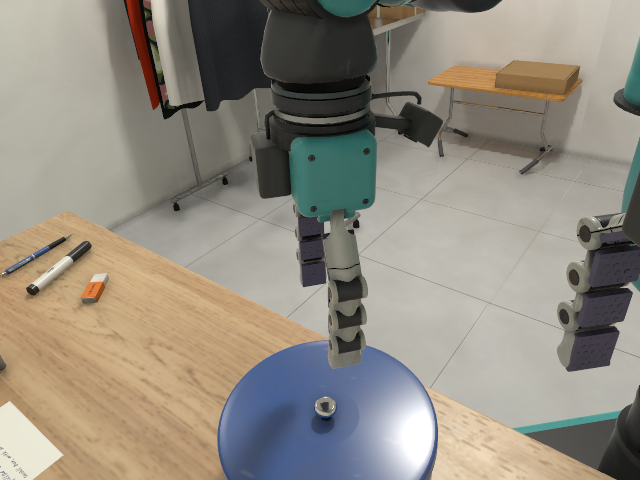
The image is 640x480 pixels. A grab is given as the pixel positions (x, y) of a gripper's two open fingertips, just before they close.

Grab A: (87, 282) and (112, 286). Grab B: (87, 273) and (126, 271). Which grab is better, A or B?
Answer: A

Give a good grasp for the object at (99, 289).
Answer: [[80, 291], [110, 289]]

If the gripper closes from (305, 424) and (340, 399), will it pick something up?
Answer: Yes

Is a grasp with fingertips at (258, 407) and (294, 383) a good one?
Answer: No

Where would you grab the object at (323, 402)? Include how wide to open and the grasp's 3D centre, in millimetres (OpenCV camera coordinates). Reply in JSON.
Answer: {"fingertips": [[303, 416], [349, 412]], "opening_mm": 41, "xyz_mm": [6, 158, 448]}

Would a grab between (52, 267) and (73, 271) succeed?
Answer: Yes

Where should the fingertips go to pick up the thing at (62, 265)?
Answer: [[59, 259], [83, 265]]

